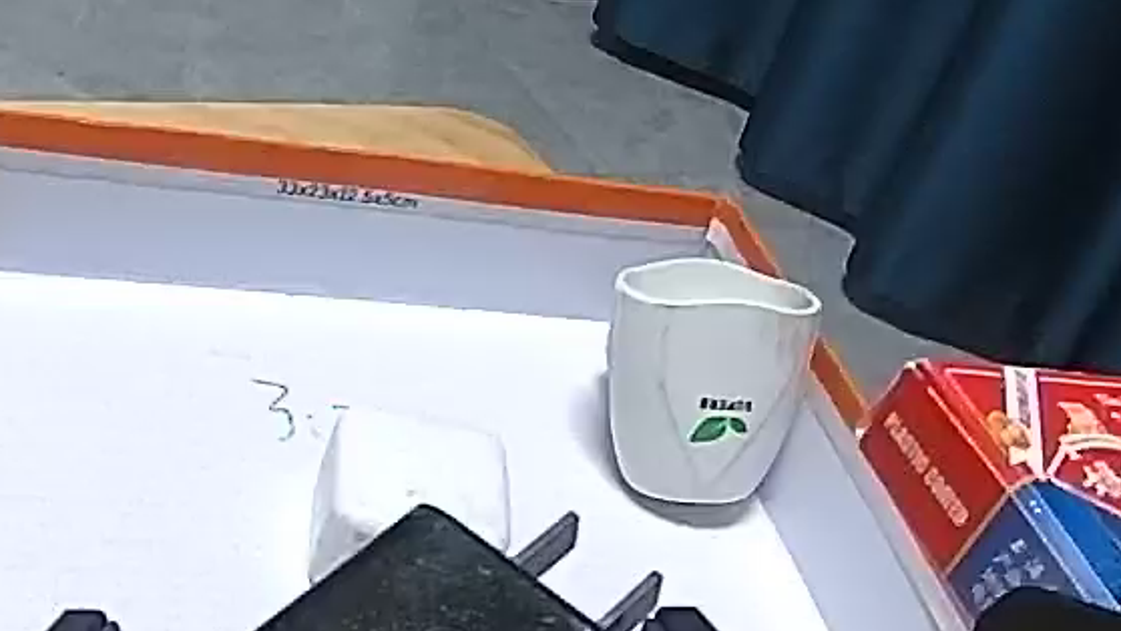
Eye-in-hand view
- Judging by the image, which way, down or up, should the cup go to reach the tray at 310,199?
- Up.
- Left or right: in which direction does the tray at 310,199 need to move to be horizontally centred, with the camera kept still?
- Right.
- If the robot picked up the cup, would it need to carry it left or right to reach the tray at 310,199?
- Left.
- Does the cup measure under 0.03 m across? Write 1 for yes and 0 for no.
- 0
